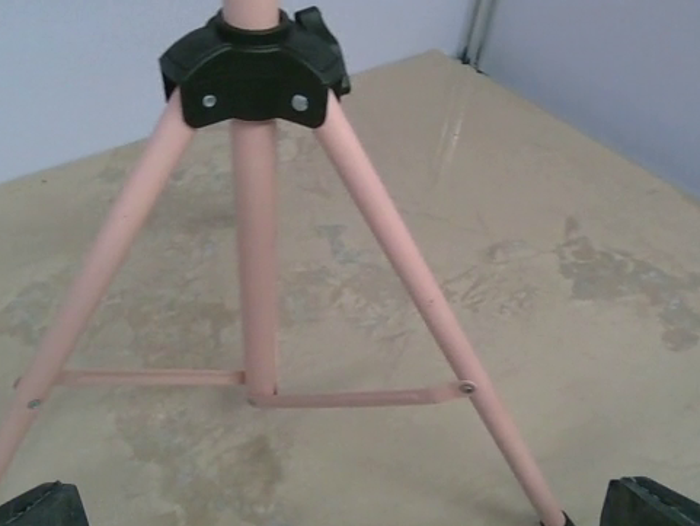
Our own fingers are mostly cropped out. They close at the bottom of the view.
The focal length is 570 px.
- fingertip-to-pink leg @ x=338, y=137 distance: 150mm
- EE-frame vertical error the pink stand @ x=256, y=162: Up 27mm
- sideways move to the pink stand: Left 34mm
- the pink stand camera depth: 229mm
